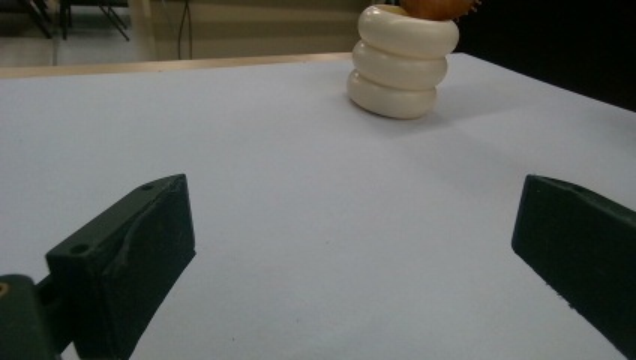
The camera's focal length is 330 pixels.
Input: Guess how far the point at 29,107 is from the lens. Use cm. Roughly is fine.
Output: 28
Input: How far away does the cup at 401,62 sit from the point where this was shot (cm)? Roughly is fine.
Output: 32
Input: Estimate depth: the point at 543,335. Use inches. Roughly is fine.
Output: 6
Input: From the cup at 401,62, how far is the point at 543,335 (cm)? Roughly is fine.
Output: 25
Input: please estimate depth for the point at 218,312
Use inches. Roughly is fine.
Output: 6
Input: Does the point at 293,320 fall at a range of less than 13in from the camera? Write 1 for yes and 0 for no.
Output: 1
